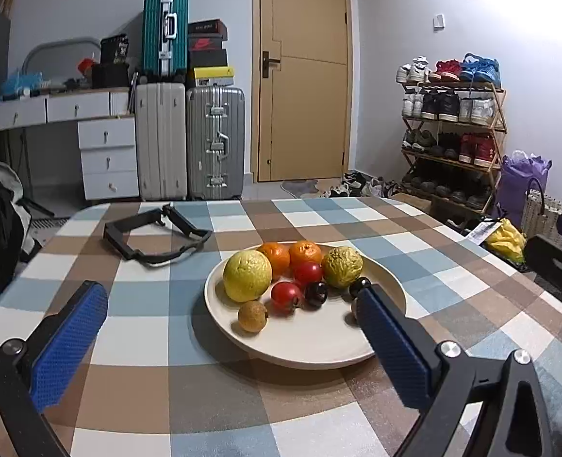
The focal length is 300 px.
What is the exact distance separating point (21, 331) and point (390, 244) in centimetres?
48.6

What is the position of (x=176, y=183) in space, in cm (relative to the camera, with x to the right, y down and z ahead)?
(-61.1, -26.0, 167.2)

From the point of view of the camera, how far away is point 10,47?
116.5 cm

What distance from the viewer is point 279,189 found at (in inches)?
89.56

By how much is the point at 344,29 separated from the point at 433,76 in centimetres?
125.2

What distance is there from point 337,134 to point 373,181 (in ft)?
2.156

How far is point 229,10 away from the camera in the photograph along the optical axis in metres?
1.777

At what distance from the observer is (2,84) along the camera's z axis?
1175 millimetres

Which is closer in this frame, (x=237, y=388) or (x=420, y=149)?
(x=237, y=388)

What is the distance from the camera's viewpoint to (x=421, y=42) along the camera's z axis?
1.672m

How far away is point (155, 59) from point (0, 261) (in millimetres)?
1406

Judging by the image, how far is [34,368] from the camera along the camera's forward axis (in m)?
0.050

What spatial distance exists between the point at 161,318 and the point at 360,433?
19.8cm

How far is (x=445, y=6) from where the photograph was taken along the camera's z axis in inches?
53.33

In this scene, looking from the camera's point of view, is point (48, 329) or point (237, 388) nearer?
point (48, 329)

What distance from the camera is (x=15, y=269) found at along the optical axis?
542mm

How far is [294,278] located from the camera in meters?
0.337

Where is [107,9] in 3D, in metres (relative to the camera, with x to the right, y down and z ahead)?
(-1.162, -1.530, 1.410)

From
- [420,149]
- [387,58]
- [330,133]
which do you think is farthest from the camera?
[330,133]

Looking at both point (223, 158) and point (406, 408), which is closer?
point (406, 408)

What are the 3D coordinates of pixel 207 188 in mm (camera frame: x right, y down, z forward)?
(-438, -240, 1737)

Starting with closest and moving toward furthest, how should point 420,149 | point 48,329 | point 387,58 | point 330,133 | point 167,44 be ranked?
point 48,329
point 167,44
point 420,149
point 387,58
point 330,133

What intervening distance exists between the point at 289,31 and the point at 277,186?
127.3 centimetres
